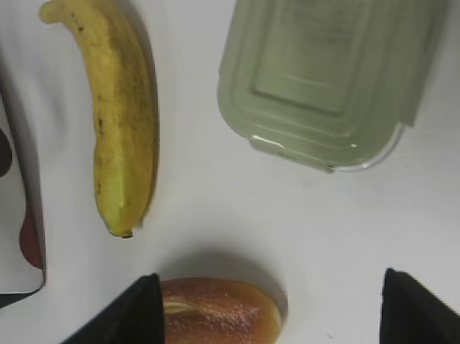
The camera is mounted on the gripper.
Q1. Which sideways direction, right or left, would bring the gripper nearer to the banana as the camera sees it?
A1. left

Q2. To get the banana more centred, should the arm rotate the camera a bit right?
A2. no

